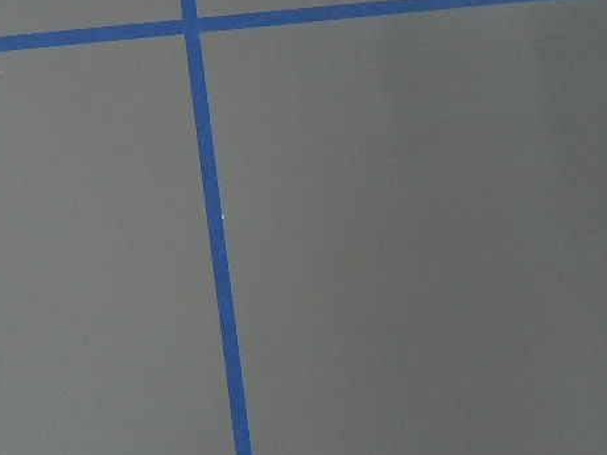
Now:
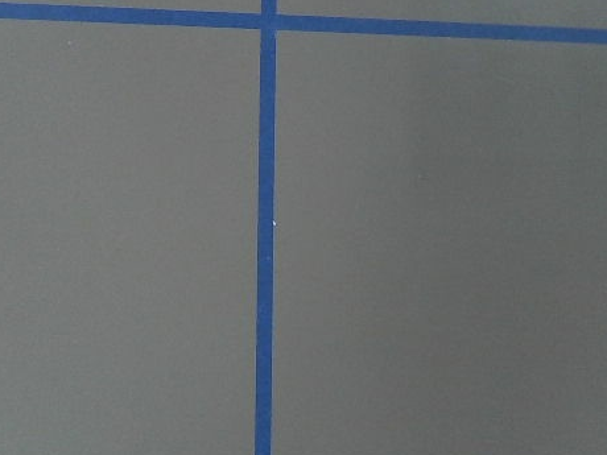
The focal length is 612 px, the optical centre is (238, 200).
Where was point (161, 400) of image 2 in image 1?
[137, 401]
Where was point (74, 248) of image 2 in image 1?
[33, 268]
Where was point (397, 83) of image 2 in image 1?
[322, 68]
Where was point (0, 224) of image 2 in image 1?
out of view
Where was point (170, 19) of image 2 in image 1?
[96, 36]
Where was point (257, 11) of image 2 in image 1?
[179, 17]
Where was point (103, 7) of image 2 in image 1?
[30, 33]
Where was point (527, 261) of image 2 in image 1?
[470, 220]
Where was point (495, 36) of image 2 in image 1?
[409, 10]
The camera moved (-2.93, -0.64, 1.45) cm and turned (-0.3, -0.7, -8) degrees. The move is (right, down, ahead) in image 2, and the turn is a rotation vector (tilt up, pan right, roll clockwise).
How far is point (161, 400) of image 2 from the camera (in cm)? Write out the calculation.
In image 1: (137, 401)
Lens distortion: small
Without the rotation = (137, 401) rotated by (0.3, 0.7, 8) degrees = (118, 382)
Shift in x = 118 - 161 = -43 px
Pixels from centre = 118 - 238 = -120 px
Depth = (focal length * move right - pixels from centre * move ahead) / shift = (612 * (-2.93) - (-120) * 1.45) / (-43) = (-1793.16 - (-174)) / (-43) = -1619.16 / (-43) = 37.7 cm
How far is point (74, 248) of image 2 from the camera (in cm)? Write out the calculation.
In image 1: (33, 268)
Lens distortion: small
Without the rotation = (33, 268) rotated by (0.3, 0.7, 8) degrees = (34, 236)
Shift in x = 34 - 74 = -40 px
Pixels from centre = 34 - 238 = -204 px
Depth = (focal length * move right - pixels from centre * move ahead) / shift = (612 * (-2.93) - (-204) * 1.45) / (-40) = (-1793.16 - (-295.8)) / (-40) = -1497.36 / (-40) = 37.4 cm
